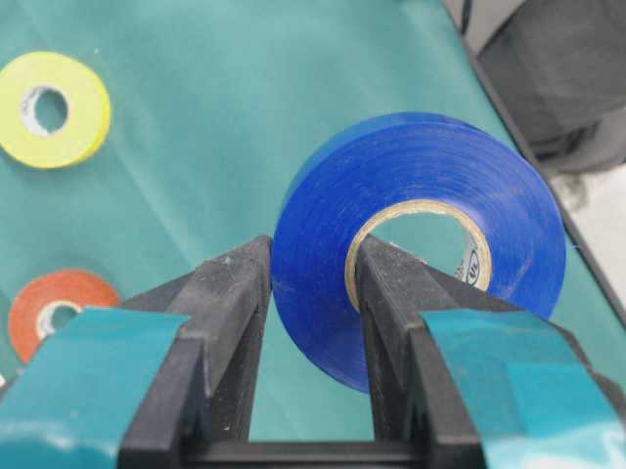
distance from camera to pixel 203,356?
8.9cm
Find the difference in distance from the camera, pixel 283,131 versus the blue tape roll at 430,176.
28.3cm
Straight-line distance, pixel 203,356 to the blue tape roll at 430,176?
7.5cm
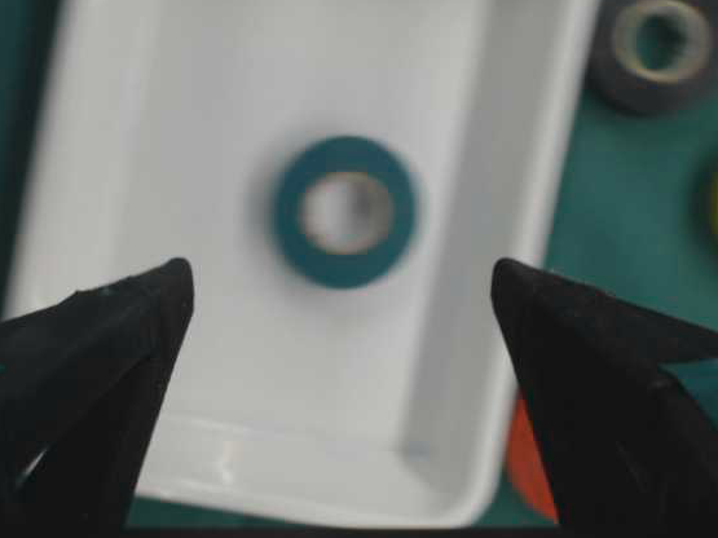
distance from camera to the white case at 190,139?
40.2cm
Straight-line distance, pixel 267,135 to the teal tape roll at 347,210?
5.4cm
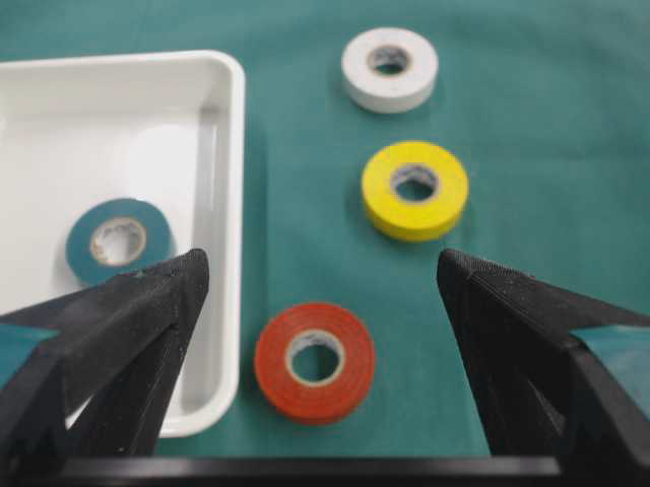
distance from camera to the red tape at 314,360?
41.3cm
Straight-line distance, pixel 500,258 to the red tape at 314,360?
14.8cm
